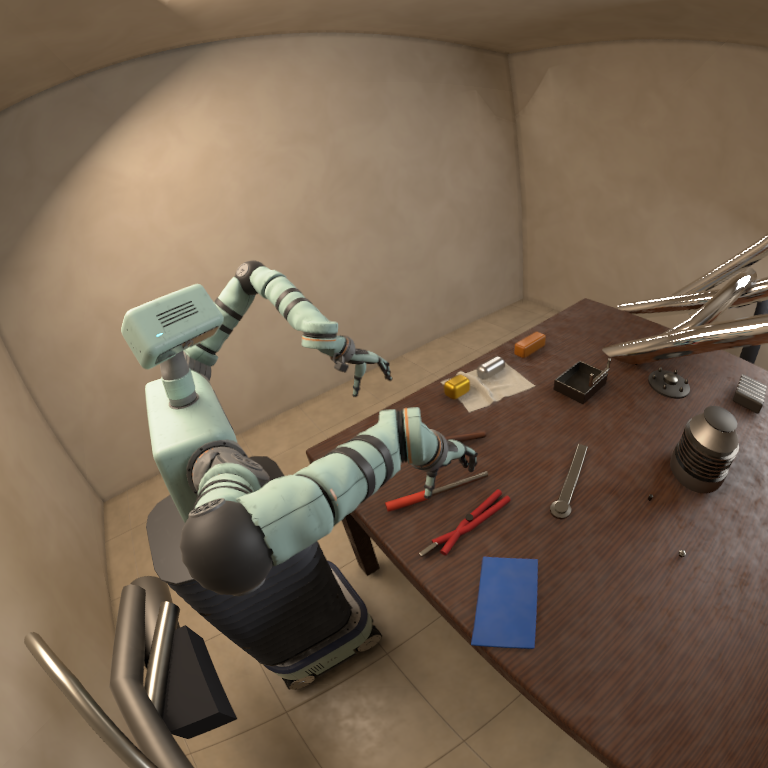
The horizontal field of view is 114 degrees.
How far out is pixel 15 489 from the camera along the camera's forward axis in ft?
3.679

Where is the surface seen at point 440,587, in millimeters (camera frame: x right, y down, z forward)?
(125, 450, 764)

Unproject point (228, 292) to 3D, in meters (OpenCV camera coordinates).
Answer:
(-0.392, -0.230, 0.897)

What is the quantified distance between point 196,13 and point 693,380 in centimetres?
270.5

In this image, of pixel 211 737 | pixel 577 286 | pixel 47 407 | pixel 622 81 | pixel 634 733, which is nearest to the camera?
pixel 634 733

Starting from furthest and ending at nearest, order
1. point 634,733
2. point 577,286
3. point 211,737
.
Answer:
point 577,286, point 211,737, point 634,733

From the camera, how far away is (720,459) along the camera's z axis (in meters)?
0.717

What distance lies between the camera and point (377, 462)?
0.428m

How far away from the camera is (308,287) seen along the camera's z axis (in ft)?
8.177

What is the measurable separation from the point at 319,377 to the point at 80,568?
2.064m

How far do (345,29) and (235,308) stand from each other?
7.406ft

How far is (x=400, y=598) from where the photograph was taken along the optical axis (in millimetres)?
1484

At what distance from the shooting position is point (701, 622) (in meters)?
0.516

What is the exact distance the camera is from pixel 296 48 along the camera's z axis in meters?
1.701

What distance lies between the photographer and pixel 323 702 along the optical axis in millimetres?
1112

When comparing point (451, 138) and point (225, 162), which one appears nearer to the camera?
point (225, 162)

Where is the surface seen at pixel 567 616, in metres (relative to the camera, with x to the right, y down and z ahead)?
(0.384, 0.487, 0.641)

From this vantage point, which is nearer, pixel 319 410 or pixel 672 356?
pixel 672 356

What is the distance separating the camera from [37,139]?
113.2cm

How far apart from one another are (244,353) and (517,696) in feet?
7.853

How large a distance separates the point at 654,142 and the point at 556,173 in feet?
3.280

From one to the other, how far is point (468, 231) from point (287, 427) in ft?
7.196
